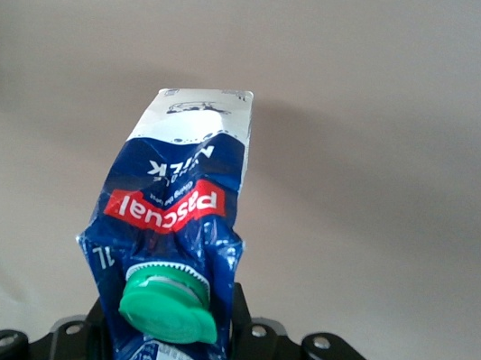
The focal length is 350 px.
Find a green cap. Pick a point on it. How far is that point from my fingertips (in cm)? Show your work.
Where the fingertips would meet: pixel (176, 301), depth ≈ 16.4 cm
Green cap: pixel (165, 301), depth ≈ 11.2 cm
Ahead = object depth - fingertip depth = 11.2 - 16.4 = -5.2 cm
Right of the fingertips ≈ 0.0 cm
Down from the fingertips ≈ -1.9 cm
Total distance = √(ahead² + right² + down²) = √((-5.2)² + 0.0² + (-1.9)²) = 5.5 cm
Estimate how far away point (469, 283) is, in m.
0.42
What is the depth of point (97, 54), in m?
0.41
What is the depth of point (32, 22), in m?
0.41
